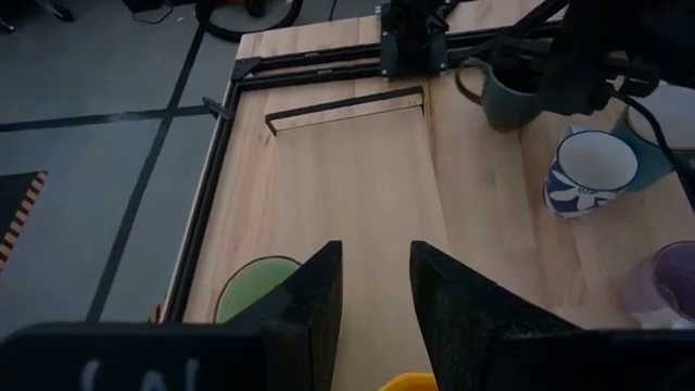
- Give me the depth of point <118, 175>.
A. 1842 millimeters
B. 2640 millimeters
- A
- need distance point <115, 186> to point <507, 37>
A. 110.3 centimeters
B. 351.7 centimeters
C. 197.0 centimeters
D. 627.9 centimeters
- C
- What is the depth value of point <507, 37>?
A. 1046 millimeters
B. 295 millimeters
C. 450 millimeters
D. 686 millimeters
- C
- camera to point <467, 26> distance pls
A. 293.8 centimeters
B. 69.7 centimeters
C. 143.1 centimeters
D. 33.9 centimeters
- B
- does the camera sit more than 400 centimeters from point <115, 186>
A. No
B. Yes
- A
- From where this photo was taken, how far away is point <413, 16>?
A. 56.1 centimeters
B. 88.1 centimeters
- A
